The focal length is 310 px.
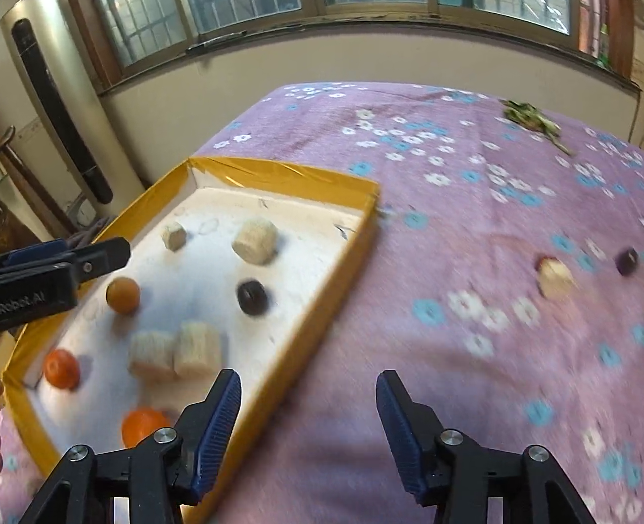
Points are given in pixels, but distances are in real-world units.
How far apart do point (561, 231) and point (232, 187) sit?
34.4 cm

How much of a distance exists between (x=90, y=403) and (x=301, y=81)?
4.332ft

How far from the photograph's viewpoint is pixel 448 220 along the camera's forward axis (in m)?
0.259

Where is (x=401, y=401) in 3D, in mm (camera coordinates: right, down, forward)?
(26, 44, 91)

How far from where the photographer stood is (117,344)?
210mm

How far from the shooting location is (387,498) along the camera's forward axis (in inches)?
5.00

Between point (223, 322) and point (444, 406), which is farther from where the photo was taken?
point (223, 322)

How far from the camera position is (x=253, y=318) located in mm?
216

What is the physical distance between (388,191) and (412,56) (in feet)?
3.298

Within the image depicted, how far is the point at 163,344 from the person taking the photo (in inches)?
6.95

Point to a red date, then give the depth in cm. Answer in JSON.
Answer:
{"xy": [554, 276], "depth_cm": 17.6}

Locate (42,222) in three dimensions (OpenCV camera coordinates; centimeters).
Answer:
(-159.3, -28.9, 124.2)

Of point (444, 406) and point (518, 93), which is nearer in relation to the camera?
point (444, 406)

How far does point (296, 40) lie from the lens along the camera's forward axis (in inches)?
40.18

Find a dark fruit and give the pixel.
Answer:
(626, 260)

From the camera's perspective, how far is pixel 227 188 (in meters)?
0.330

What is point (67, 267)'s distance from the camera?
0.317 ft

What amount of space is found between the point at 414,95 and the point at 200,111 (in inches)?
50.21

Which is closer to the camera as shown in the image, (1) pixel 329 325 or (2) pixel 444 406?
(2) pixel 444 406
